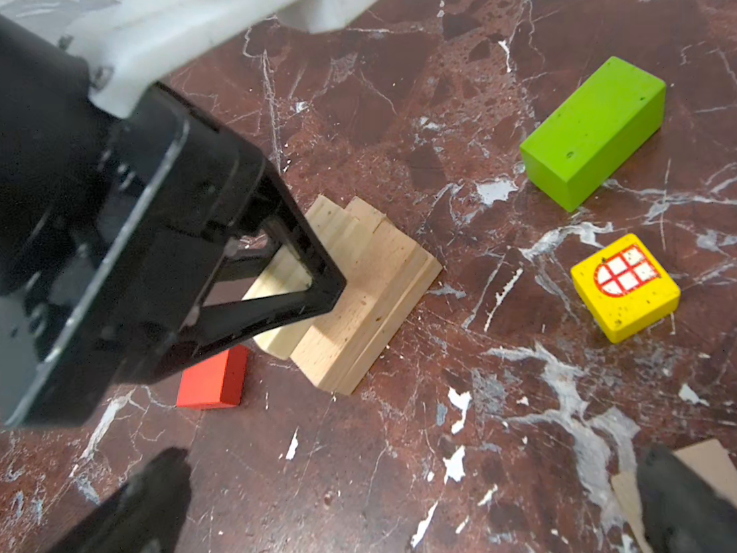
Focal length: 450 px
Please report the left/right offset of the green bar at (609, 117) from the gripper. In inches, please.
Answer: Close to 3.6 inches right.
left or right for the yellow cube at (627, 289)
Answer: Looks like right.
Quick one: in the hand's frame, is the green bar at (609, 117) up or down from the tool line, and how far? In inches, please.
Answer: Shift 1.3 inches up.
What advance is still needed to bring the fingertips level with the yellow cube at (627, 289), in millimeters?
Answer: Close to 81 millimeters.
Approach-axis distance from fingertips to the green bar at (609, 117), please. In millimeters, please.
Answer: About 134 millimeters along the axis.
